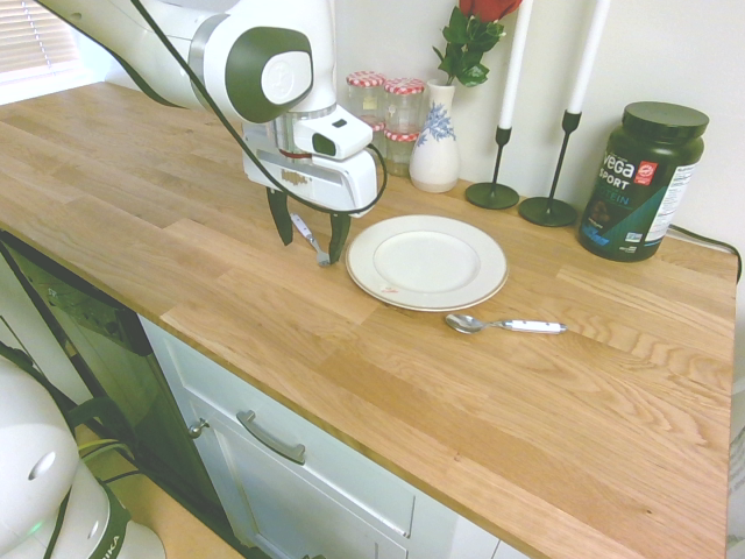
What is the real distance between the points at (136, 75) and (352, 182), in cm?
24.3
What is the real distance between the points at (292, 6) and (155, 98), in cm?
17.2
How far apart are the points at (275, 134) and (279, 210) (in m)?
0.14
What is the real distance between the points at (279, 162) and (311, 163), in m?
0.06
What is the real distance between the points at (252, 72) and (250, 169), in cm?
23.5
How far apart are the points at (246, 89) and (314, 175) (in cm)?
17.3
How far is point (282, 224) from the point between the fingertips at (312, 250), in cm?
5.9
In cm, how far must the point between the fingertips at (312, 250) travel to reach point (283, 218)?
6.4
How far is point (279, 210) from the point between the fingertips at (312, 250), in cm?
7.6
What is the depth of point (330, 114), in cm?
52.8
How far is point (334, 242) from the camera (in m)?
0.62
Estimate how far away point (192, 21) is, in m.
0.42
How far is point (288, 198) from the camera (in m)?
0.65
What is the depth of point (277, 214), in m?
0.66
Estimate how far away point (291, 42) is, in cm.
42.1
